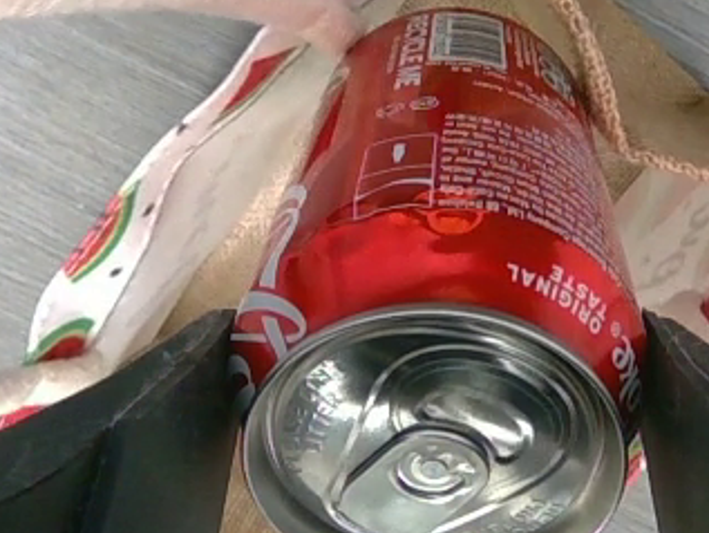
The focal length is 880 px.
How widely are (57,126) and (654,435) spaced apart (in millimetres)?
288

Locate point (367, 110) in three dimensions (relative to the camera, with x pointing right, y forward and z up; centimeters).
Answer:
(0.2, 15.2, 2.7)

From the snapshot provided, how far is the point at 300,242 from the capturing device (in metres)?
0.125

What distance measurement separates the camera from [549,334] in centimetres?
10.9

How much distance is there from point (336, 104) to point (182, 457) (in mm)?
82

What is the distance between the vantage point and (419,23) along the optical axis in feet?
0.602

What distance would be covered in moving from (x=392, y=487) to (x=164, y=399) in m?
0.034

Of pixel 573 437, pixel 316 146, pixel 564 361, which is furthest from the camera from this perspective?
pixel 316 146

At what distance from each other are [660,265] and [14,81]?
25.1 cm

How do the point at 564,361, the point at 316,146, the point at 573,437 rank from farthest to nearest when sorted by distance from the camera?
the point at 316,146
the point at 564,361
the point at 573,437

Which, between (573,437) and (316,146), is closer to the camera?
(573,437)

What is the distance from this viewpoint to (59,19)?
1.104ft

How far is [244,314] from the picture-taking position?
0.422ft

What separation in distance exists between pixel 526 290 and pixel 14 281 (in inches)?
11.91

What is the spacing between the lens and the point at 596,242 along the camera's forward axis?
0.414 ft

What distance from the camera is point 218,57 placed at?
335 mm

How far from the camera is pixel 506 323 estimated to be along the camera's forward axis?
10.8 centimetres

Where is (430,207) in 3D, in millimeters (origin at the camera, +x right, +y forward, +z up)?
(10, 119, 8)

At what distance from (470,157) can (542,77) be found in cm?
4.7

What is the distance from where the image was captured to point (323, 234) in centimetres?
12.2

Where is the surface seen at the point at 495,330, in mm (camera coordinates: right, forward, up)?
(18, 110, -8)

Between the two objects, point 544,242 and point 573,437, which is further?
point 544,242
